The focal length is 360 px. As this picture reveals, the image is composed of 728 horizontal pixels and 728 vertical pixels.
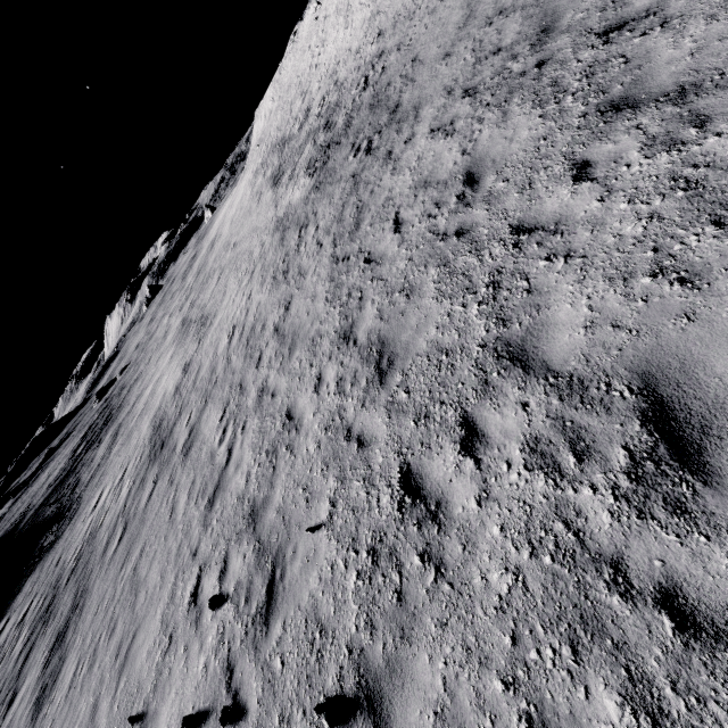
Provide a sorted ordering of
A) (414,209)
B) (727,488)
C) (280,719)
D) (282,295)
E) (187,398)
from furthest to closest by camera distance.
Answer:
(187,398) > (282,295) > (414,209) > (280,719) > (727,488)

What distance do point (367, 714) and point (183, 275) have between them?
84.0m

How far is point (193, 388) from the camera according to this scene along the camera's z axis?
53.0 feet

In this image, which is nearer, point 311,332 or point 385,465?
point 385,465

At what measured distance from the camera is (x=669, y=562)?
2729 mm

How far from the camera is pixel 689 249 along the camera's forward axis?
3650 mm

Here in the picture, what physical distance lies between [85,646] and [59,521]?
1742cm

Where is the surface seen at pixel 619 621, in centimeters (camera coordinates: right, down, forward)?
(195, 197, 278)

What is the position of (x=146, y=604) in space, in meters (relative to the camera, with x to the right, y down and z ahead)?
(-5.44, 6.01, 9.09)

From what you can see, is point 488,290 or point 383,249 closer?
point 488,290

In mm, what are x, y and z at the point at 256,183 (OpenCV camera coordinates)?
(-10327, -17320, 34969)

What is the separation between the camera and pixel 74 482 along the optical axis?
27.8 metres

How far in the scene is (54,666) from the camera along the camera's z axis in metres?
12.0

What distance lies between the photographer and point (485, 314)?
17.2ft

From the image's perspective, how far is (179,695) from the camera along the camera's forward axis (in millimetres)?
6336

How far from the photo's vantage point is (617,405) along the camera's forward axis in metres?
3.47

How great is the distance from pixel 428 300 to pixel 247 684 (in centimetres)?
649

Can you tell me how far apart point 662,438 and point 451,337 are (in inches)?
115

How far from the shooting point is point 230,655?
5840 millimetres

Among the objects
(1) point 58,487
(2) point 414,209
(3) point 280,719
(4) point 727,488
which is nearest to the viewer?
(4) point 727,488

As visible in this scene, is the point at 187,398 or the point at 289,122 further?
the point at 289,122

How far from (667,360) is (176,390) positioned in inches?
780

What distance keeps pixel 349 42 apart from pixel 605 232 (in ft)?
102
